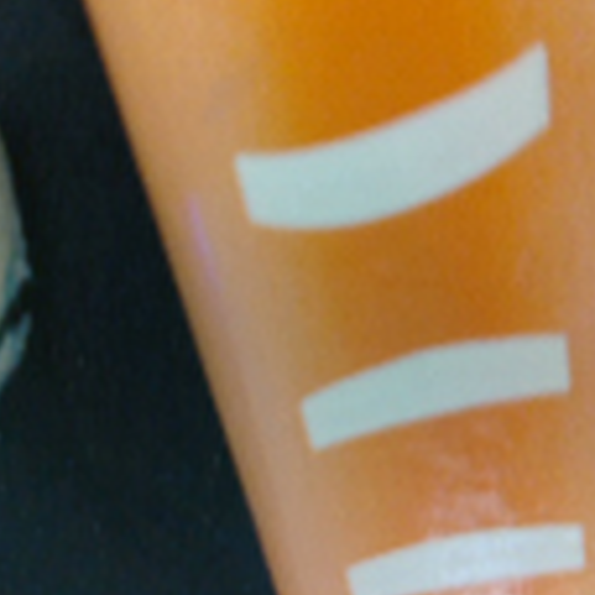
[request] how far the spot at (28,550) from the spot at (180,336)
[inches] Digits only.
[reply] 1.6
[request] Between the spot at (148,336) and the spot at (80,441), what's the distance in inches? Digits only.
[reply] 0.7
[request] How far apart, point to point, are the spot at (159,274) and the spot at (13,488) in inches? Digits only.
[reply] 1.4
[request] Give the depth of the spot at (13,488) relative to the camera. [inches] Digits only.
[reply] 3.8
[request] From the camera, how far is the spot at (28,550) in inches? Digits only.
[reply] 4.1
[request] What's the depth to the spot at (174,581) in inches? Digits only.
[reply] 4.2
